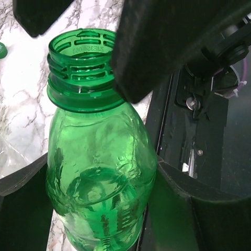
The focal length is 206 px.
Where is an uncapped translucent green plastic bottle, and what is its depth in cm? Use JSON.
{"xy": [98, 157], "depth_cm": 8.4}
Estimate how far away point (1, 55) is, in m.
0.367
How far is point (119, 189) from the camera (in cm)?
8.9
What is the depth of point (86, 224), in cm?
9.7
